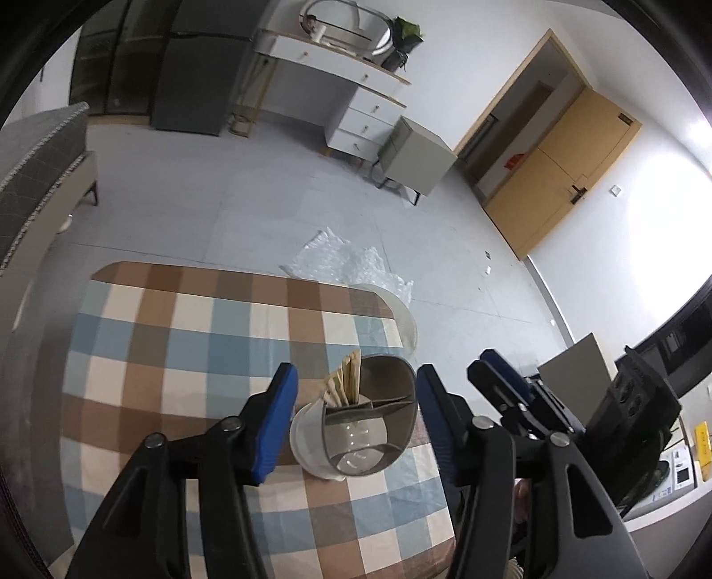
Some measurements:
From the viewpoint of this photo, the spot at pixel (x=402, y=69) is 140.9 cm away.
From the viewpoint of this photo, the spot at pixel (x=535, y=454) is 6.5 cm away.
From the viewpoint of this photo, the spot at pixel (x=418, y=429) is 43.6 cm away.
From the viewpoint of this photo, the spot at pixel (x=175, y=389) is 29.7 cm away.
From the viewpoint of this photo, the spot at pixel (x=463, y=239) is 190.8 cm away.
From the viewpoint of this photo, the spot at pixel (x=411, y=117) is 178.5 cm away.
